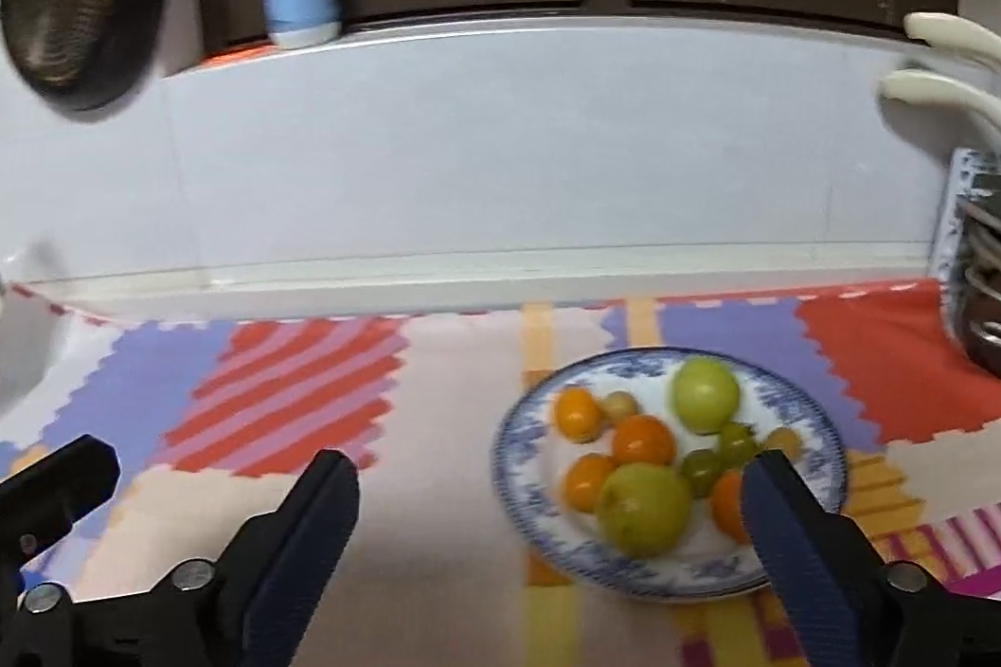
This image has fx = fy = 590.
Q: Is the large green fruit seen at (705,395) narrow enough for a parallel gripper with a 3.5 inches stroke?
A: yes
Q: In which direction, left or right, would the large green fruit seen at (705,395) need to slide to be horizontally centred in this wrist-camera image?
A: left
